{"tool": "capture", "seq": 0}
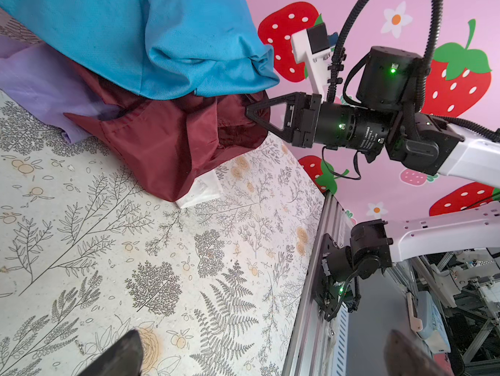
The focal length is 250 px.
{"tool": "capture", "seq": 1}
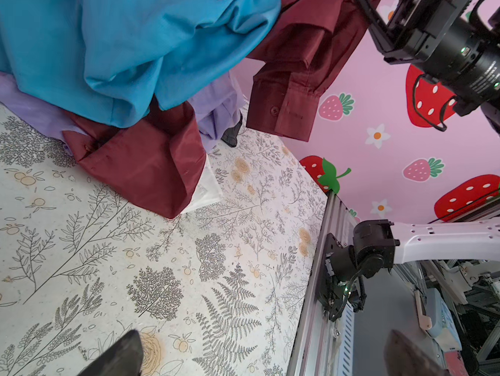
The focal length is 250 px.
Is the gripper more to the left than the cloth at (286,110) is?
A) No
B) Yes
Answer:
B)
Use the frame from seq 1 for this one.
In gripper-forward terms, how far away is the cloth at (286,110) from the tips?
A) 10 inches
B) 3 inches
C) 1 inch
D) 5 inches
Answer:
A)
